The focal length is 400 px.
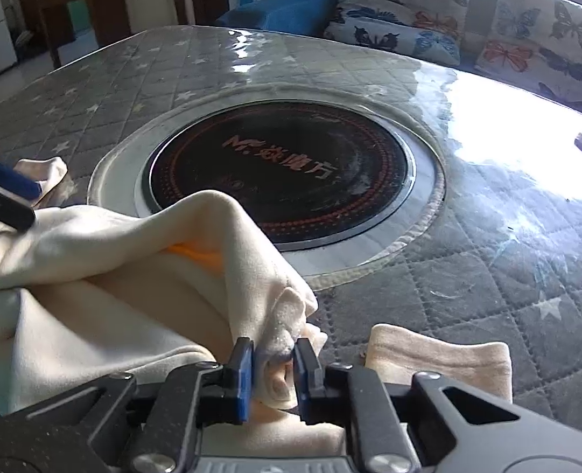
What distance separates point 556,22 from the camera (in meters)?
1.206

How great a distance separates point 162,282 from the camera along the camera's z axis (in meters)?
0.199

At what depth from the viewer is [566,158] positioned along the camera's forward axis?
345 millimetres

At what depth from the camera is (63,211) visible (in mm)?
235

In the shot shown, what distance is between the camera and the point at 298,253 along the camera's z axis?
26.1 cm

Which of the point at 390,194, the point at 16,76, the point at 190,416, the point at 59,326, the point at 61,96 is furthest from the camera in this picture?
the point at 16,76

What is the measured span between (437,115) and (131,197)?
1.058ft

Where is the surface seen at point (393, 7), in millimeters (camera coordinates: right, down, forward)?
(473, -1034, 1554)

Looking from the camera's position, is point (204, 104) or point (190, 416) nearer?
point (190, 416)

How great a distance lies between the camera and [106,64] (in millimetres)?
622

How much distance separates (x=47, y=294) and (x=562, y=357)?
0.972ft

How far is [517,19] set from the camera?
1.311m

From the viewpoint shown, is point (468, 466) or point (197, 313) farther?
point (197, 313)

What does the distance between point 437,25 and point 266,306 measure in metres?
1.780

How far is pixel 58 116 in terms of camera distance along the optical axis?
467 millimetres

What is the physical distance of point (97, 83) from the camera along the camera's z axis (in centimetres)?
54.7

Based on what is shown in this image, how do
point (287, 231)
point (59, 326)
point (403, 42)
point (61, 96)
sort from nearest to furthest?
1. point (59, 326)
2. point (287, 231)
3. point (61, 96)
4. point (403, 42)

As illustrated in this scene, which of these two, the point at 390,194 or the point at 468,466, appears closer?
the point at 468,466

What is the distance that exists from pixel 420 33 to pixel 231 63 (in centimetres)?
130.2

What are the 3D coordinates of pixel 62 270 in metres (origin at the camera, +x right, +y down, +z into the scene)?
(-0.122, 0.018, 0.188)

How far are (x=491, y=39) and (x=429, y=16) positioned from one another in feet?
0.946

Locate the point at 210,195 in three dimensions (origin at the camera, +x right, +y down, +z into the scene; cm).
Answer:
(-3.7, -1.9, 18.4)

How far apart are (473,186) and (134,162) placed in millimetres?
306
